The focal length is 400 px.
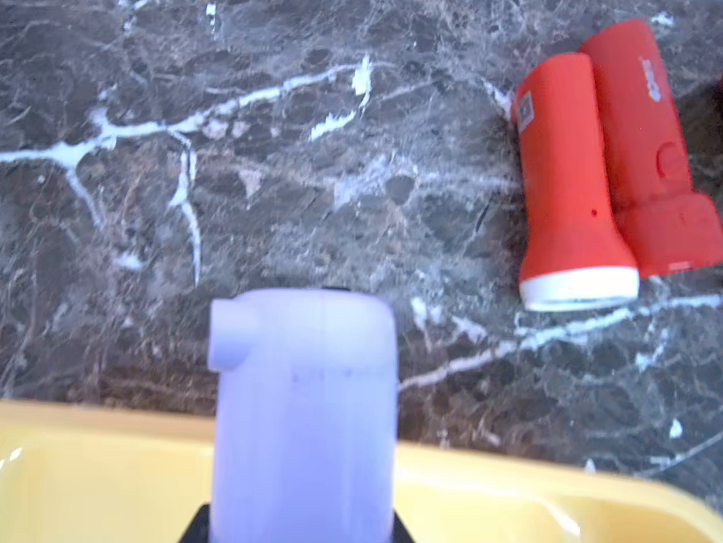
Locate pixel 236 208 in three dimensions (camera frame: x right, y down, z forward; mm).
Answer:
(-71, -33, 217)

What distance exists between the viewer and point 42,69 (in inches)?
8.24

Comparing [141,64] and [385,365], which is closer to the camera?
[385,365]

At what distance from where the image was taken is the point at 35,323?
18.9 cm

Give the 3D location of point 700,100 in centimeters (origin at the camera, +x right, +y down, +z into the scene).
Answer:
(19.5, -9.2, 27.6)

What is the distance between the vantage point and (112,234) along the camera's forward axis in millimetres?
203

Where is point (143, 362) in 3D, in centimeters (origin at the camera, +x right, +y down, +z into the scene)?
(-11.8, 4.6, 19.6)

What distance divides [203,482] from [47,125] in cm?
20.6

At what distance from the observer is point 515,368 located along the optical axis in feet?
0.76

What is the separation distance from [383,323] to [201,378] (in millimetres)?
162

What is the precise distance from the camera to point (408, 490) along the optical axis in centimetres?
20.9

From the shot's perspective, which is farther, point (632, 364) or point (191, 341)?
point (632, 364)

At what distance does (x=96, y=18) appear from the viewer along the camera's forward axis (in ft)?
0.72

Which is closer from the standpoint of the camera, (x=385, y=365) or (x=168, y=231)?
(x=385, y=365)

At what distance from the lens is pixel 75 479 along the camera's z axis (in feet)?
0.59

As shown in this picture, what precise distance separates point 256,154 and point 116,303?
0.11 meters

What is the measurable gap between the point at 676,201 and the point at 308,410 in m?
0.22

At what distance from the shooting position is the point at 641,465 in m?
0.23

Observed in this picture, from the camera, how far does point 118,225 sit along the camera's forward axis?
20.4 cm

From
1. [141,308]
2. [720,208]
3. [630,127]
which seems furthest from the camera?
[720,208]

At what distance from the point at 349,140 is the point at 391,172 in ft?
0.10

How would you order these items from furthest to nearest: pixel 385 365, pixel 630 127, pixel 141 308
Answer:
pixel 630 127 → pixel 141 308 → pixel 385 365

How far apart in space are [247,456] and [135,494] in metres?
0.17
